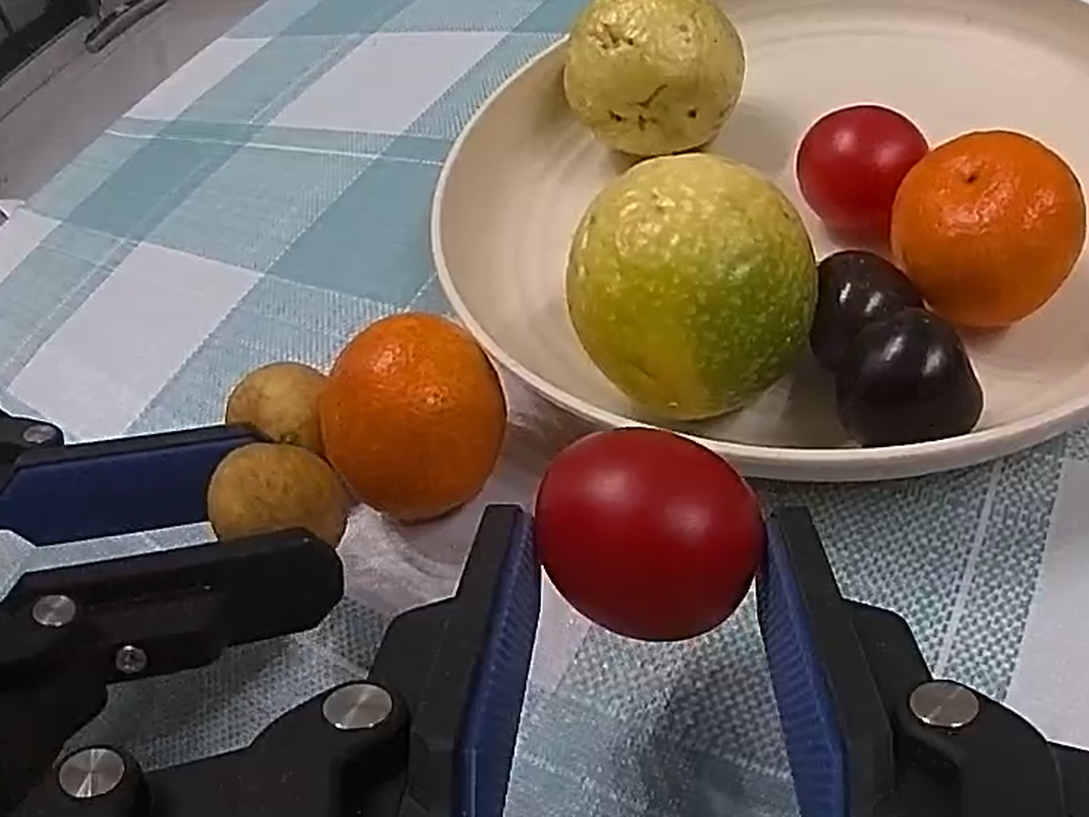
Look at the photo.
To push the plate at 955,44 off the nearer of the photo's left and right edges, which side of it do I poke, right or left?
Answer: Left.
Tracing a straight line with your finger from the bright orange mandarin at 987,215 toward the red tomato at 646,525, do you move left or right?
Answer: Left.
Which direction, right or left from the camera's perspective, does the bright orange mandarin at 987,215 travel if someone pushes it directly away from the red tomato at 646,525?
Answer: Right.
